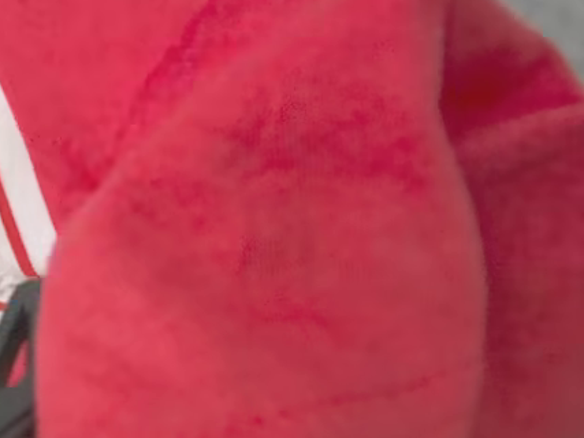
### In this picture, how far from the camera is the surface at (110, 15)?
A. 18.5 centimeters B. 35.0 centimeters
A

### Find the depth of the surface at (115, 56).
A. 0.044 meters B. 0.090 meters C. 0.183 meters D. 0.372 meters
C

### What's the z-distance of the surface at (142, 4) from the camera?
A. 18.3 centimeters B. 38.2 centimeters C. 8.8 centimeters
A

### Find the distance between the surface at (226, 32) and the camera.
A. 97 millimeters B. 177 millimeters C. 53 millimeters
B

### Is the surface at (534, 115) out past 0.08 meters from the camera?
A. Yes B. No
A

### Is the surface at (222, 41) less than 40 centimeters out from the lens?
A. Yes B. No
A

